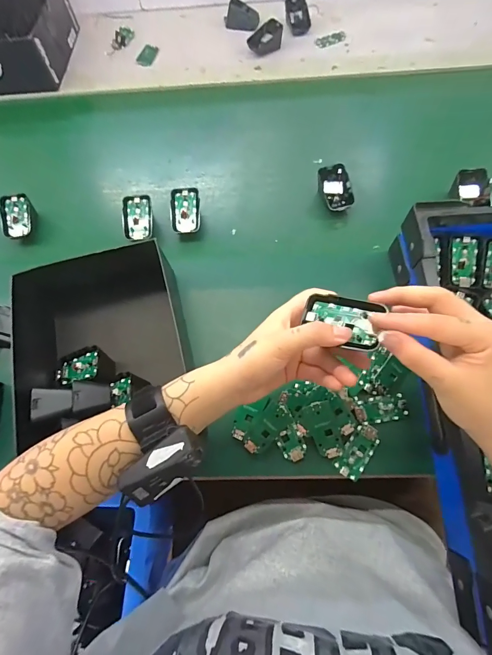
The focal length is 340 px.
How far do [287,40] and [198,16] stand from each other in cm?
23.5

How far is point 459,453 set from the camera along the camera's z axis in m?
0.335

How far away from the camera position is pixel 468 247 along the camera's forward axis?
437 mm

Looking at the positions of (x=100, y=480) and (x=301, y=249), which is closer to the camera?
(x=100, y=480)

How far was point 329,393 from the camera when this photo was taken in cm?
40.5

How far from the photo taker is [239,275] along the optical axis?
1.660ft

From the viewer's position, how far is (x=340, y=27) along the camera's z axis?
0.714m

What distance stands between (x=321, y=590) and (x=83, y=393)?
0.322 m

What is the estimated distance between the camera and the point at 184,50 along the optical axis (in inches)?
28.27

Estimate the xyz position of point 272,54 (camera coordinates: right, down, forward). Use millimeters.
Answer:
(55, -558, 690)

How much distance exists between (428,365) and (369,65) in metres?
0.680

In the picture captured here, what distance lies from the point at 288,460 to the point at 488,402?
0.732ft

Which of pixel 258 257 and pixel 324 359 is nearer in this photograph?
pixel 324 359

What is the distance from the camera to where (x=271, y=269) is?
19.73 inches

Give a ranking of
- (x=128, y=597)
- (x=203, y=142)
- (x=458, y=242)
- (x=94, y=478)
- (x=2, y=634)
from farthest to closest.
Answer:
1. (x=203, y=142)
2. (x=458, y=242)
3. (x=128, y=597)
4. (x=94, y=478)
5. (x=2, y=634)

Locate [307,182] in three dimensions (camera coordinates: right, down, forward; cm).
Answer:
(10.2, -24.0, 55.8)

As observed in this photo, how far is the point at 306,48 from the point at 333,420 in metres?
0.746

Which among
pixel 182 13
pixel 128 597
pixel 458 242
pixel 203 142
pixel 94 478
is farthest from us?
pixel 182 13

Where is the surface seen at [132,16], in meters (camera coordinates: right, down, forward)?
(-0.262, -0.718, 0.778)

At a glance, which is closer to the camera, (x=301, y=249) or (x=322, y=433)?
(x=322, y=433)

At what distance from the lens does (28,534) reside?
0.255 m

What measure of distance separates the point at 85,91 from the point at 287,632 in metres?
0.913

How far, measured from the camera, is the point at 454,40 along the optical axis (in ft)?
2.221
